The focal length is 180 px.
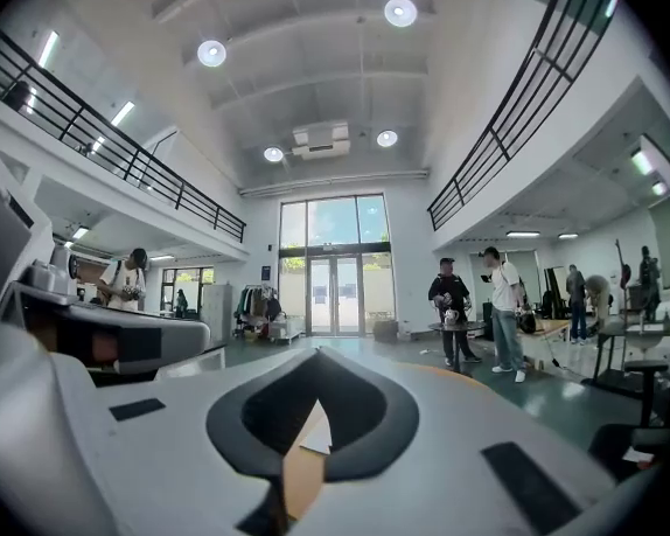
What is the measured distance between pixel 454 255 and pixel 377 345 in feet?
9.943

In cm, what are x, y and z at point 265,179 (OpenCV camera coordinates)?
(-214.9, -279.1, 488.9)

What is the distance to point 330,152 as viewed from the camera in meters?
3.896

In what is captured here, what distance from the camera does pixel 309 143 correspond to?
329.6cm

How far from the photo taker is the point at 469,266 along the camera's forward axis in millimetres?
4093

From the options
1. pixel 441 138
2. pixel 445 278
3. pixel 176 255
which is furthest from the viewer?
pixel 176 255

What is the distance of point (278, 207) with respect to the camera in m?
4.942

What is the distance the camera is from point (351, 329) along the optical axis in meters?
4.378

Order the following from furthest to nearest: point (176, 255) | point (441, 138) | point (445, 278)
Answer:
point (176, 255) > point (441, 138) > point (445, 278)

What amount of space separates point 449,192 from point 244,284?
562.4cm

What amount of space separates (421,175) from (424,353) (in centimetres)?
439.5

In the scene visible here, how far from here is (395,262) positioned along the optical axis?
4.328 meters

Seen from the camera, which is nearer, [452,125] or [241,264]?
[452,125]

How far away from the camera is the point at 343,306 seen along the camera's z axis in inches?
177.22

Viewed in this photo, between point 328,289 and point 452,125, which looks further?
point 328,289

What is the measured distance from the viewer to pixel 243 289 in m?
4.562

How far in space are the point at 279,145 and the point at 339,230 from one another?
9.911 feet

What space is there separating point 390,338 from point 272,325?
2.722m

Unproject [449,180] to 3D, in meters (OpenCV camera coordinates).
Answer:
(2.509, -1.861, 3.228)

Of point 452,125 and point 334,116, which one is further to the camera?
point 334,116

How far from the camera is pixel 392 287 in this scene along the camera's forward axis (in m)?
4.411

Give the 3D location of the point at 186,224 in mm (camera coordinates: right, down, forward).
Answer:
(-2775, -805, 2596)

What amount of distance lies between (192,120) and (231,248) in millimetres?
3270
